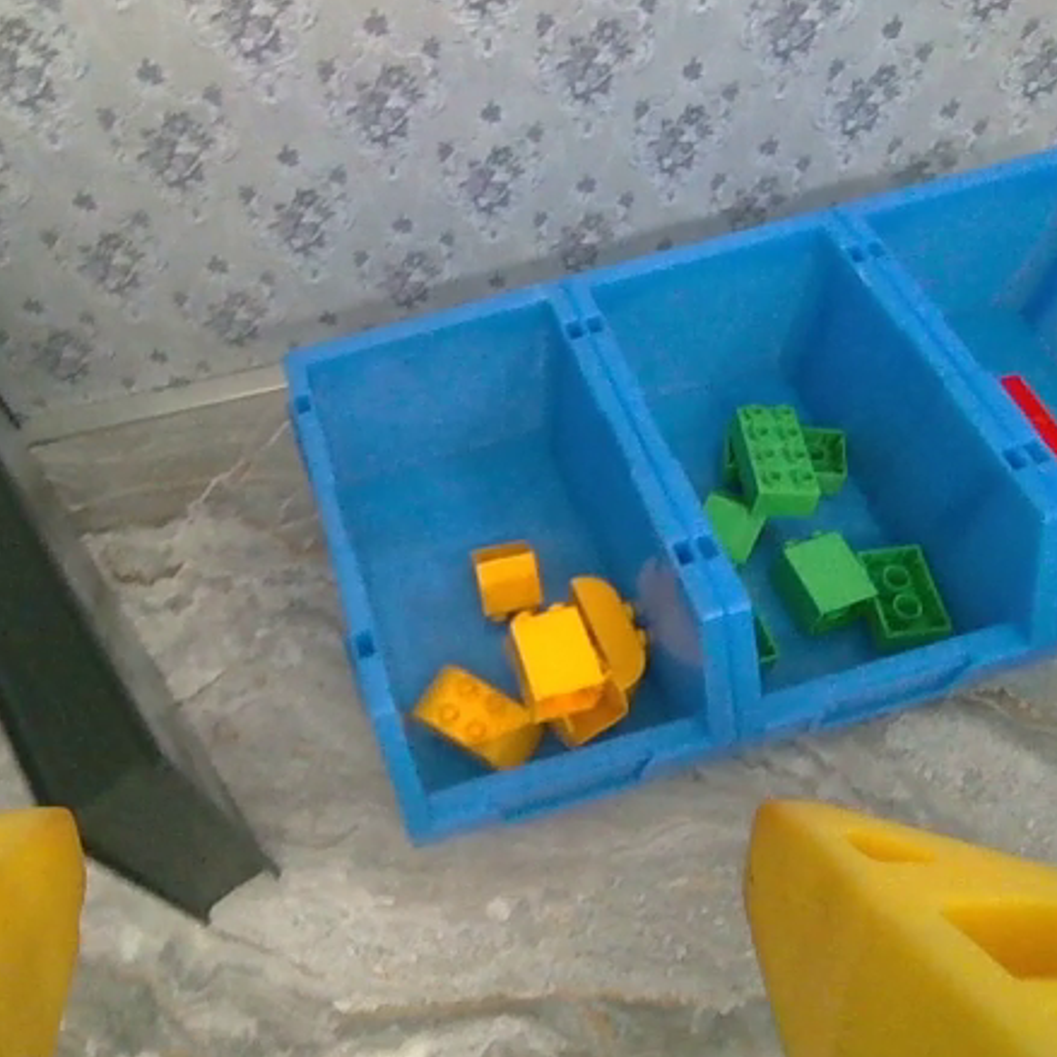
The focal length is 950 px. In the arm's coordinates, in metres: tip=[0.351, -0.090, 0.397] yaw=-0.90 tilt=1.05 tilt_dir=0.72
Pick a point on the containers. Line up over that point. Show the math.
Containers: pixel (432, 340)
Going straight down, the gripper lands: below the picture
Gap right in the picture: about -0.012 m
Gap up in the picture: about 0.325 m
Picture right, in the arm's axes = (cos(yaw), sin(yaw)) = (cos(-0.90), sin(-0.90)) = (0.622, -0.783)
Picture up, in the arm's axes = (-sin(yaw), cos(yaw)) = (0.783, 0.622)
Move = gap right * picture right + gap up * picture up = -0.012 * (0.622, -0.783) + 0.325 * (0.783, 0.622) = (0.247, 0.212) m
Target = tip + move = (0.351, -0.090) + (0.247, 0.212) = (0.598, 0.122) m
Distance to move = sqrt(0.247^2 + 0.212^2) = 0.326 m
Already lined up (within 0.02 m)? 0.326 >= 0.02, so no
